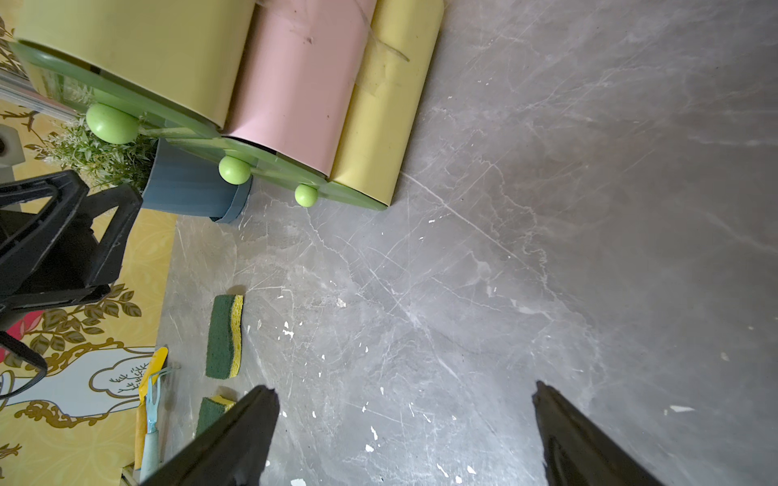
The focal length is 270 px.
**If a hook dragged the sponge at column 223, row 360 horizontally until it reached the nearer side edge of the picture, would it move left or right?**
left

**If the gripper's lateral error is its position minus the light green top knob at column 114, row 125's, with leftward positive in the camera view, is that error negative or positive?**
negative

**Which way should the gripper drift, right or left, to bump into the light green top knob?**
left

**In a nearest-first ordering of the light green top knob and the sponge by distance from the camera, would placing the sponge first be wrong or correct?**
wrong

